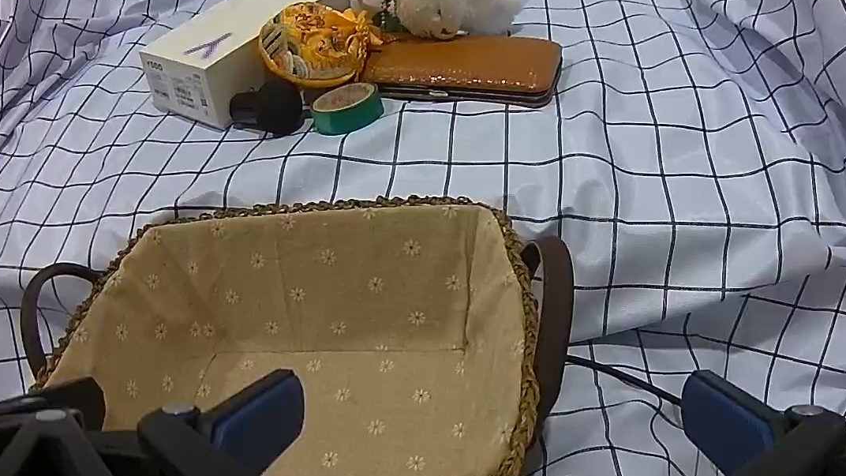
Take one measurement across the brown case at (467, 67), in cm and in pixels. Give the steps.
Physical size ~ 14.2 cm
Edges: (367, 62), (558, 73)
Size in pixels = sqrt((558 - 367)**2 + (73 - 62)**2) = 191 px
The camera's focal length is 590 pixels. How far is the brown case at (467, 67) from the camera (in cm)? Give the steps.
Depth = focal length * physical size / size in pixels = 590 * 14.2 / 191 = 43.9 cm
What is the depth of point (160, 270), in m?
0.329
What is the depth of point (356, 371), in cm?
35.0
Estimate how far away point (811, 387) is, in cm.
35.9
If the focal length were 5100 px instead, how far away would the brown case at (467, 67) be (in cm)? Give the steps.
Depth = focal length * physical size / size in pixels = 5100 * 14.2 / 191 = 379.2 cm
